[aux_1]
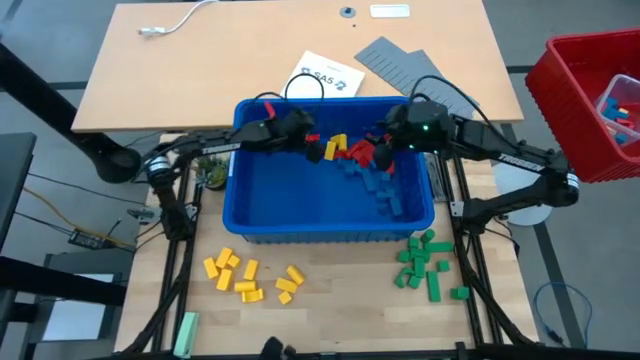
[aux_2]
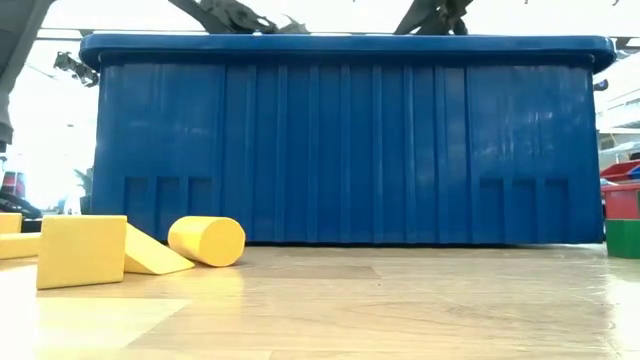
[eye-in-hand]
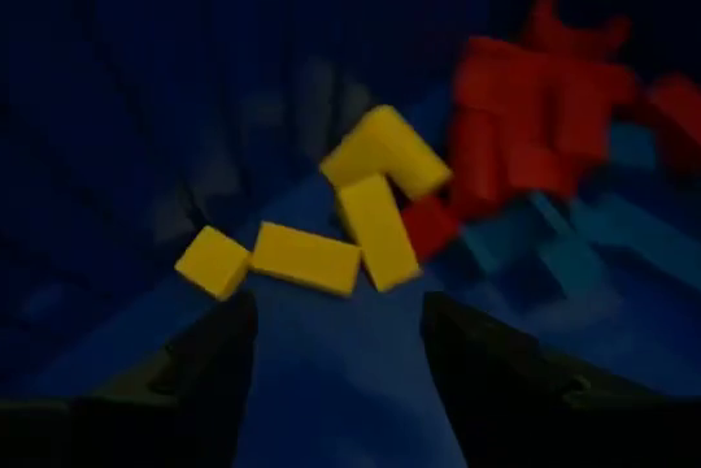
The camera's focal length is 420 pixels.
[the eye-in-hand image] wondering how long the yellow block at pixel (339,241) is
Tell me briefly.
My estimate is 0.062 m.
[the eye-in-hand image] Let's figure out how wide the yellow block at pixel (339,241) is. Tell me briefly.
About 0.031 m, judging by the image.
